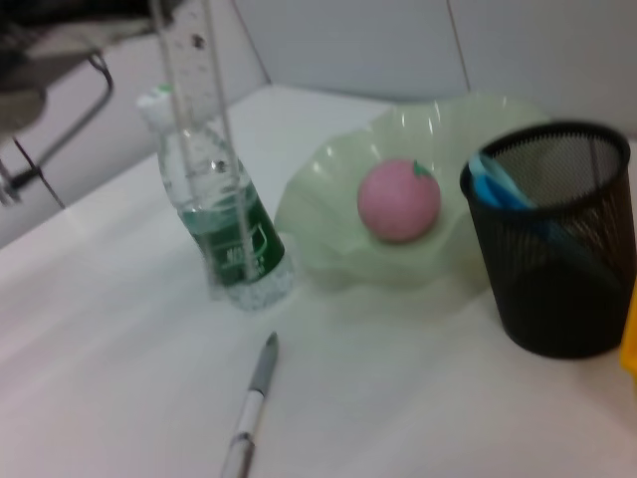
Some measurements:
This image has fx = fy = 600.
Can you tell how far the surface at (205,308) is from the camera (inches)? Roughly 19.8 in
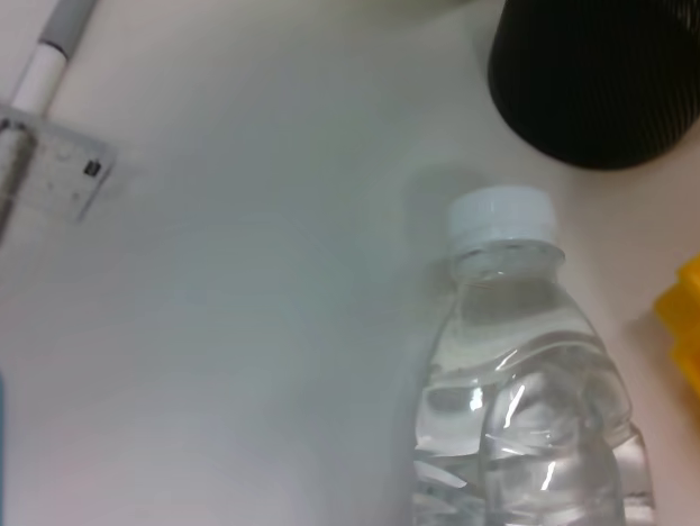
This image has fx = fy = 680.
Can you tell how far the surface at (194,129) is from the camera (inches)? Roughly 9.9 in
